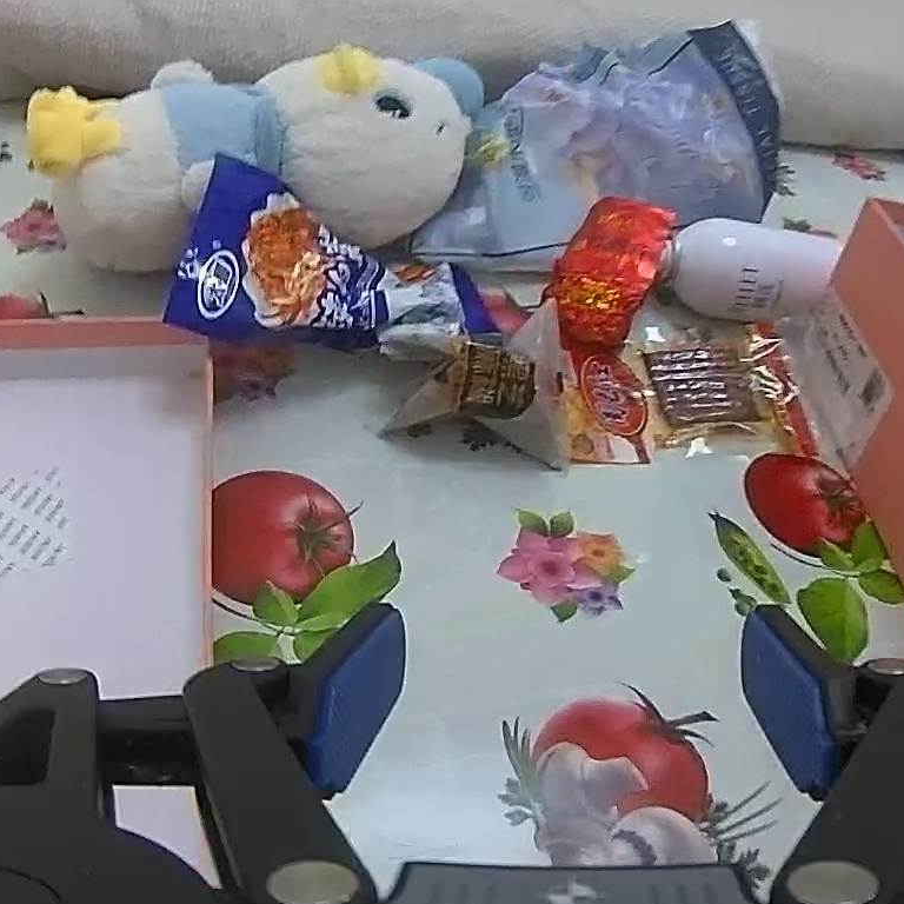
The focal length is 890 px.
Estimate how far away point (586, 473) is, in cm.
42.1
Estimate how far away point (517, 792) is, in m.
0.296
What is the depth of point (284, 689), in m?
0.101
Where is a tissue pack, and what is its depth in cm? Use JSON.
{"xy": [649, 127], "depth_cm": 52.1}
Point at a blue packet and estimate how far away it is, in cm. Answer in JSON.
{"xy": [278, 272], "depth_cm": 38.7}
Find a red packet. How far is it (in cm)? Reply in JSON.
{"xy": [607, 258], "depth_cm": 50.0}
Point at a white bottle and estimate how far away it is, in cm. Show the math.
Location: (752, 267)
Opposite edges: (742, 322), (756, 224)
Size in the image = √((756 - 742)² + (322 - 224)²) = 99 px
Physical size ≈ 5.9 cm
Depth = focal length · physical size / size in the image = 890 · 5.9 / 99 = 53.0 cm
